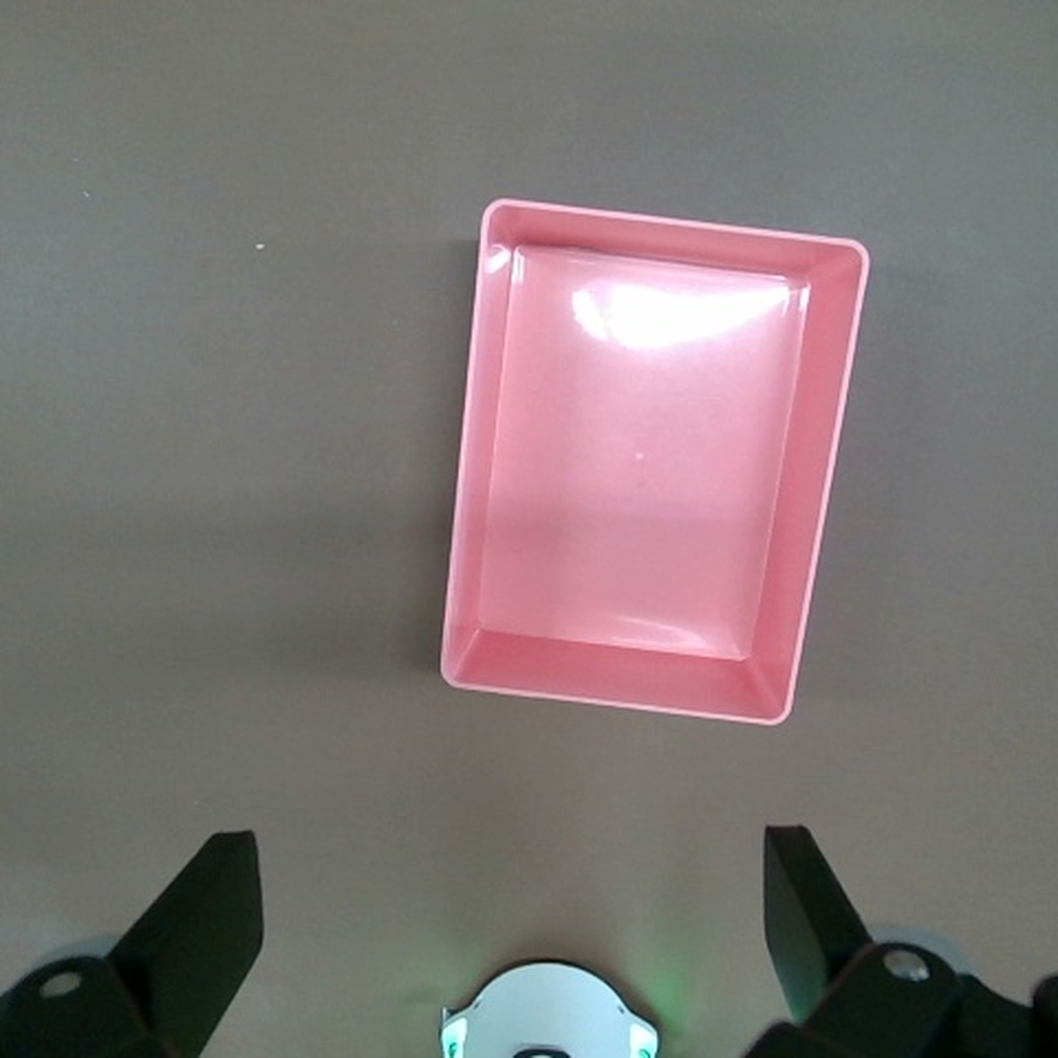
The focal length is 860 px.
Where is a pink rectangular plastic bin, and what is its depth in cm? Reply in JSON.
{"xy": [660, 380], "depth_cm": 63.8}
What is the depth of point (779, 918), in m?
0.145
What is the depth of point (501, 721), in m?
0.695
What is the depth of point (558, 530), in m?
0.664
